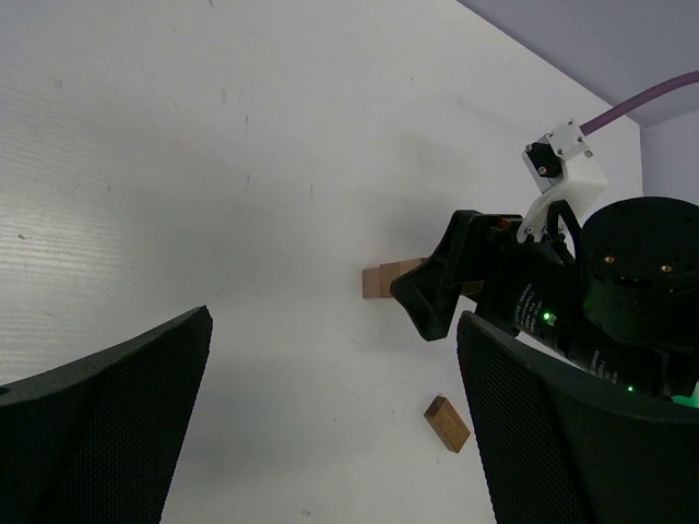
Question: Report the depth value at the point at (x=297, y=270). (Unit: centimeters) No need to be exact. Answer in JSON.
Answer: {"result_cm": 40}

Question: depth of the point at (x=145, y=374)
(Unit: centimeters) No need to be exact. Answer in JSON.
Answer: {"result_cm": 10}

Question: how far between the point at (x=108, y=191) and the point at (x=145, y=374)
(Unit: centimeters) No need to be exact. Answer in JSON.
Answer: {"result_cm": 27}

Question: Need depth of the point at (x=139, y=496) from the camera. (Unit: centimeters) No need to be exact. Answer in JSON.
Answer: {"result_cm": 10}

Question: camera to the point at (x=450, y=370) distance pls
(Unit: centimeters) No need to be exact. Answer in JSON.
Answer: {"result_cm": 50}

